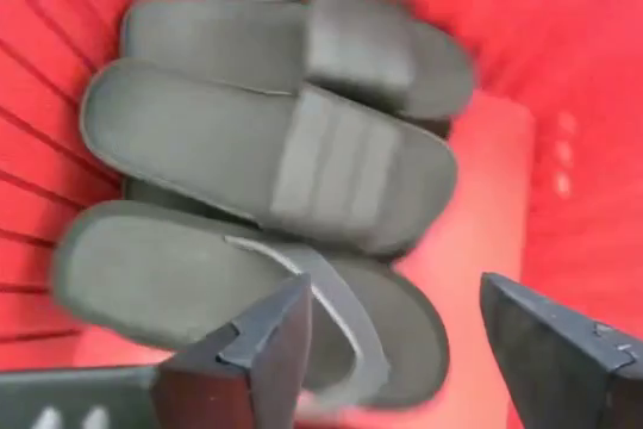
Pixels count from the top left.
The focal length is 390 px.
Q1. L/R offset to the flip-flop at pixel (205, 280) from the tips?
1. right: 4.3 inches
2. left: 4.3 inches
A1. 2.

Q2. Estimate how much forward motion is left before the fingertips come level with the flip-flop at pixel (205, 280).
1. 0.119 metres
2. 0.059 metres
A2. 1.

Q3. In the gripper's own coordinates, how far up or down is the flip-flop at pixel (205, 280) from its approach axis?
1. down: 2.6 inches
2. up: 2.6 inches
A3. 1.

